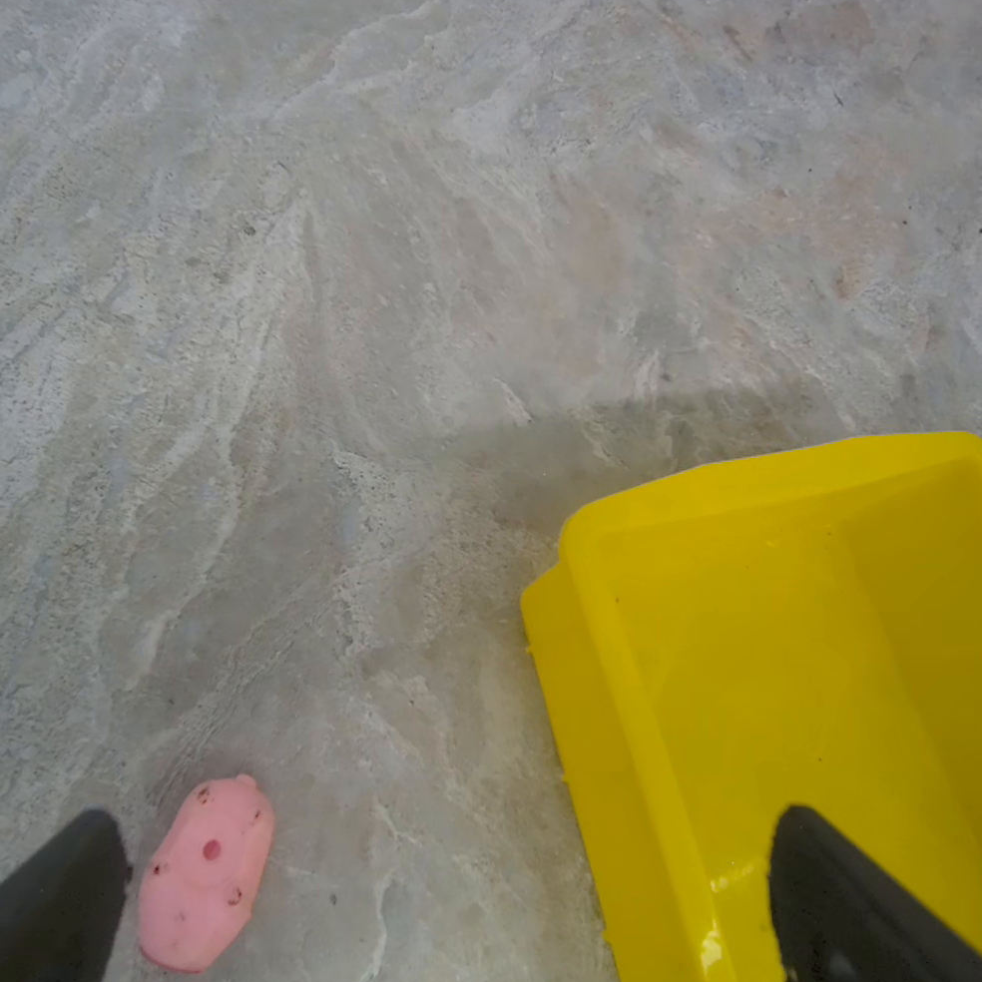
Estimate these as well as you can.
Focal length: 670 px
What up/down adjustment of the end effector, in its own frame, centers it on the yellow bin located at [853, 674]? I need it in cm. down: 11.0cm
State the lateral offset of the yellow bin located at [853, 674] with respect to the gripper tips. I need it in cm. right: 16.9cm
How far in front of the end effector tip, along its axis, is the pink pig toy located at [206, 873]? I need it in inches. 2.2in
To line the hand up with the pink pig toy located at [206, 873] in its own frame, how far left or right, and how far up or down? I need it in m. left: 0.064m, down: 0.088m
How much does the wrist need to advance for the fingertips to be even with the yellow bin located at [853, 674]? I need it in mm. 145mm
